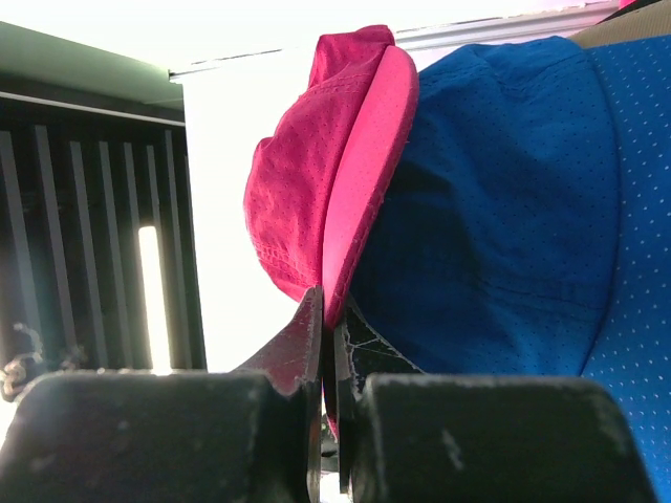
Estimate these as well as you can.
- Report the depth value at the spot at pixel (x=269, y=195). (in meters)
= 0.186
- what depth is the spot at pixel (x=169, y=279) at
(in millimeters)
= 2913
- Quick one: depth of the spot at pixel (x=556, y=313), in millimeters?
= 155
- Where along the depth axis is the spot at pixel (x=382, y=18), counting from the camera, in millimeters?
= 702
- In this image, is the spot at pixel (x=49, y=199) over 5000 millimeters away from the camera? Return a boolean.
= false
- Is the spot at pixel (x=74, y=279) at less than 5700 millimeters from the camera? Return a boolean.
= true
